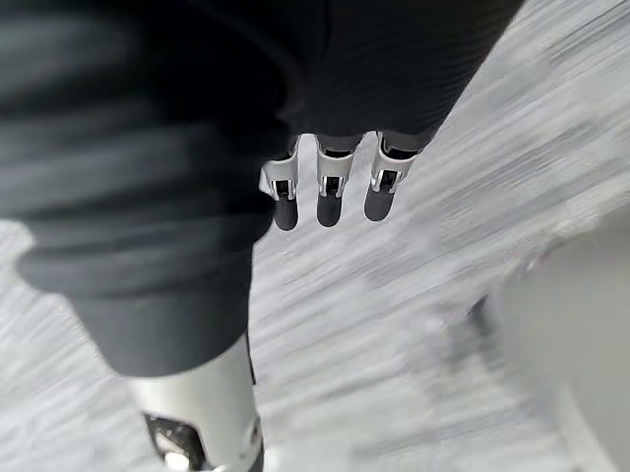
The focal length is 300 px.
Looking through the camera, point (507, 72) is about 52.4 cm away.
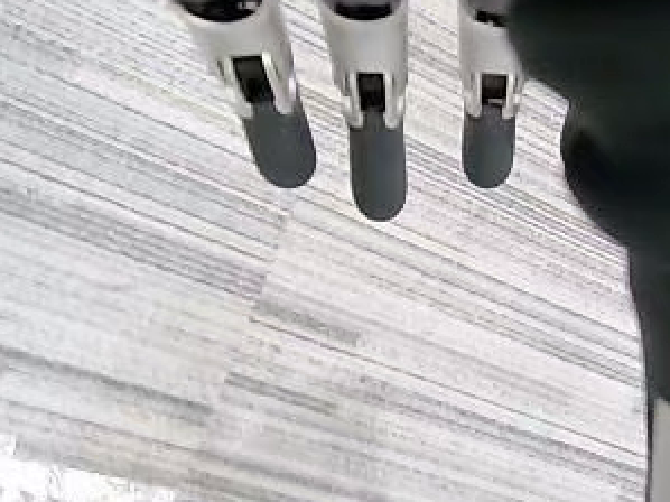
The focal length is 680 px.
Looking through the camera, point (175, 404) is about 58.4 cm away.
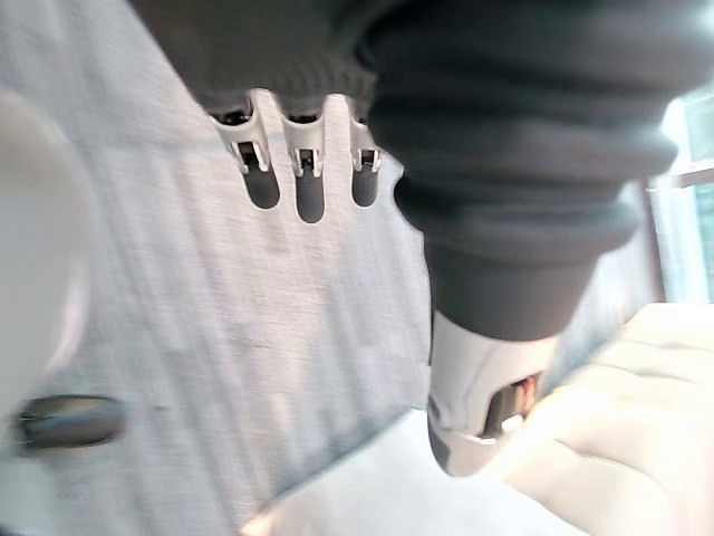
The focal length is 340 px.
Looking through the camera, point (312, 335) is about 68.1 cm away.
